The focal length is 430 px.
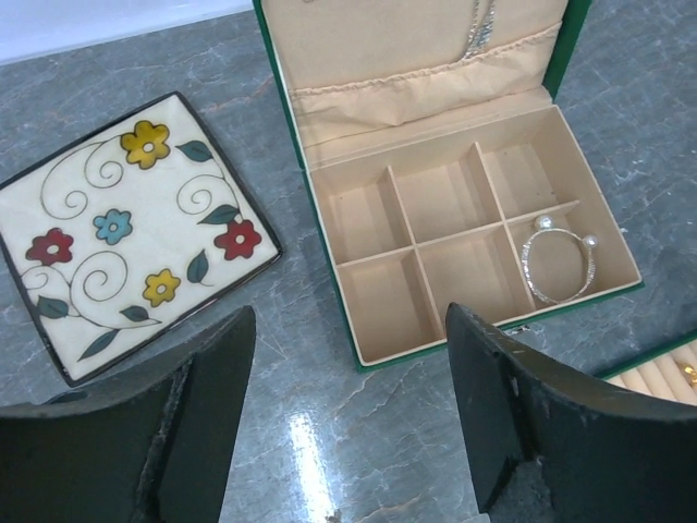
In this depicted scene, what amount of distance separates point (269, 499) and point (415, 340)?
174 mm

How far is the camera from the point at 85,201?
403 millimetres

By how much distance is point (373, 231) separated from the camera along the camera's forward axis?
1.299 feet

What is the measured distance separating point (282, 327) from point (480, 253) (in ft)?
0.623

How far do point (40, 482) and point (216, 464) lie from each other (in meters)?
0.060

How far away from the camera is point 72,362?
1.167ft

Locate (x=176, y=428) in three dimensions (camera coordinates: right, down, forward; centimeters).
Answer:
(-3.6, 3.3, 8.6)

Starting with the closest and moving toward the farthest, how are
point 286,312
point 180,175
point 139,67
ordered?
point 286,312
point 180,175
point 139,67

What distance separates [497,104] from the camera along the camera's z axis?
36.6 centimetres

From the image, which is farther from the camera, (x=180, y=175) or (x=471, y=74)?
(x=180, y=175)

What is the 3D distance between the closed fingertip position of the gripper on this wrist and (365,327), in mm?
226

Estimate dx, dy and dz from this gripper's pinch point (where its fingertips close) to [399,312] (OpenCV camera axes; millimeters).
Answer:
(40, 25, 226)

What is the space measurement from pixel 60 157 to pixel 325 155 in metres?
0.267

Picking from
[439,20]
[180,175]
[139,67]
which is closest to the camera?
[439,20]

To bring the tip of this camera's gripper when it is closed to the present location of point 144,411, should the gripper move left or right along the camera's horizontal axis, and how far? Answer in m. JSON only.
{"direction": "left", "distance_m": 0.034}

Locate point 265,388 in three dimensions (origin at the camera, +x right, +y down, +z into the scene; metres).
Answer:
(-0.076, 0.107, 0.364)

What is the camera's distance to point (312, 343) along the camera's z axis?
37.3 centimetres

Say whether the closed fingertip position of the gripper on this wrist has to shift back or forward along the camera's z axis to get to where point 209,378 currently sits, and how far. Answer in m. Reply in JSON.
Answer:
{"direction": "back", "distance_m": 0.045}

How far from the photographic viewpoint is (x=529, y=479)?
0.265 feet

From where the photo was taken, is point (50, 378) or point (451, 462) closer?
point (451, 462)

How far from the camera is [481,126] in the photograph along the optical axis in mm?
365

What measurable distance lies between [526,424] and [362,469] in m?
0.297

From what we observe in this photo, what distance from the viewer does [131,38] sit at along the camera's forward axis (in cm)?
46.9

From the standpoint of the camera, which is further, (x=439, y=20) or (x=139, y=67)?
(x=139, y=67)

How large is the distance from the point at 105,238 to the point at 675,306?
521 millimetres

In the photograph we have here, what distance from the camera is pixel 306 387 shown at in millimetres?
363

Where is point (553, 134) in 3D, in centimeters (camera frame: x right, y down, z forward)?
(17.6, -11.3, 37.5)
